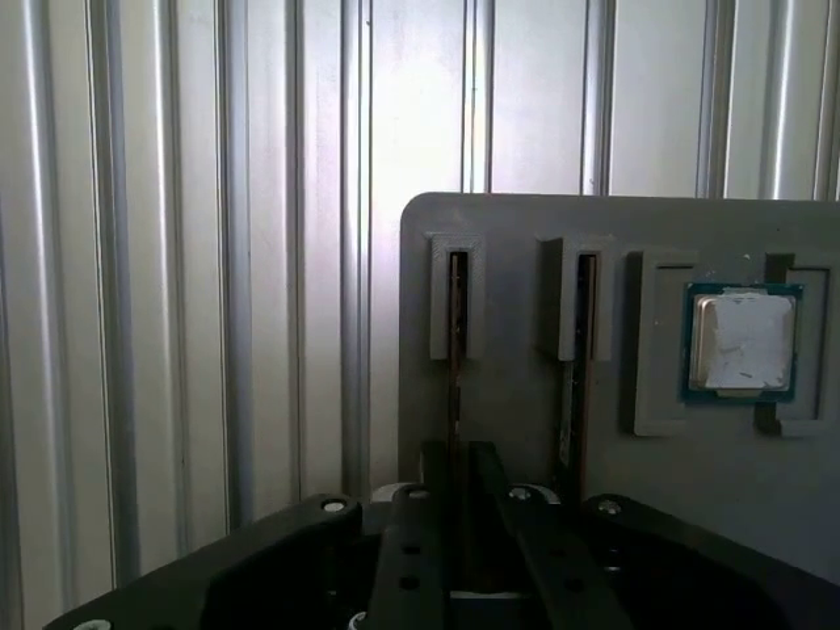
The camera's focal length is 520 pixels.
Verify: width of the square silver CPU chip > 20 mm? Yes
